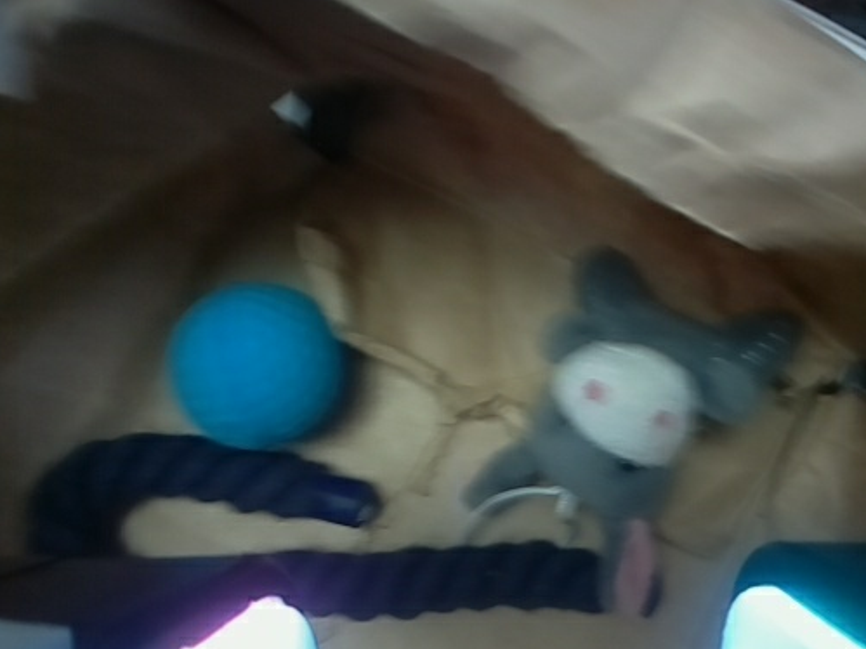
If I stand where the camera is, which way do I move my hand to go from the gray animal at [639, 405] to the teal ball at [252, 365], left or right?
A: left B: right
A: left
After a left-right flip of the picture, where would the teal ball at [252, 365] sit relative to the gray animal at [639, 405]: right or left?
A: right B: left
A: right
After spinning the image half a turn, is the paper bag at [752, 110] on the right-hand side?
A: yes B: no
B: no
